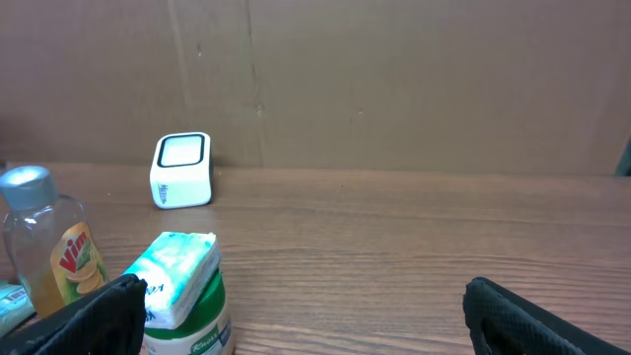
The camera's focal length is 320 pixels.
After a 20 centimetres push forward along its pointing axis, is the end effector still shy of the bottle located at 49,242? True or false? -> false
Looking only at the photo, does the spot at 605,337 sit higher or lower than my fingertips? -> lower
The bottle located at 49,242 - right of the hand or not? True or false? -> false
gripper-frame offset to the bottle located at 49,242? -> left 20.9 centimetres / down 8.0 centimetres / forward 13.3 centimetres
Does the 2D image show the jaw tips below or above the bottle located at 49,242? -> below
